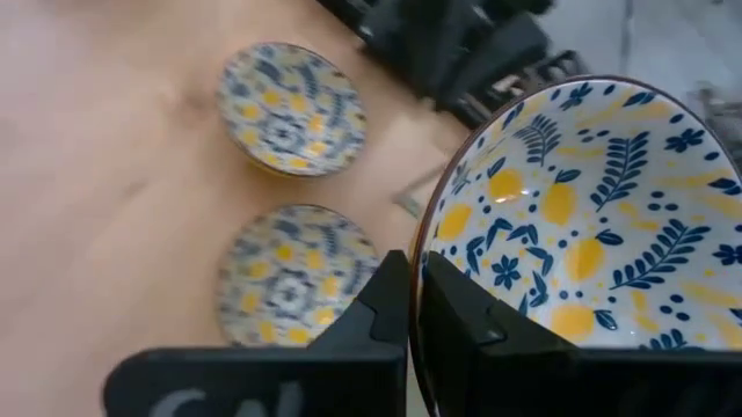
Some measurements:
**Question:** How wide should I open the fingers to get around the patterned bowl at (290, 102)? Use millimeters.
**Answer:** About 120 mm.

